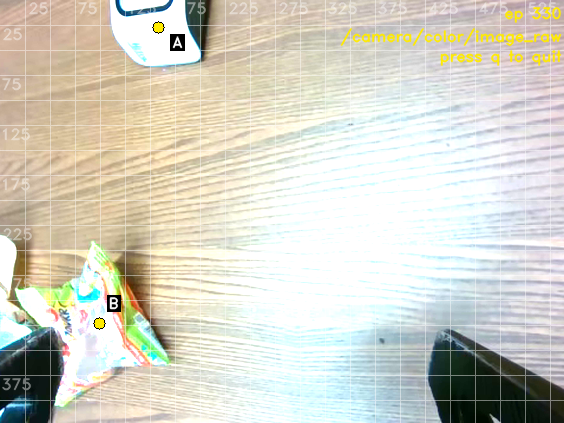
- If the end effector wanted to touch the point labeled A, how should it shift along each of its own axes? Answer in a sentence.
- The fingertips need to go 8.8 centimeters to the left, 7.8 centimeters up and 35.7 centimeters forward.
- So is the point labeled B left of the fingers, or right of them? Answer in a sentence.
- That's left.
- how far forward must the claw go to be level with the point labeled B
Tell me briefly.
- Around 21.7 centimeters forward.
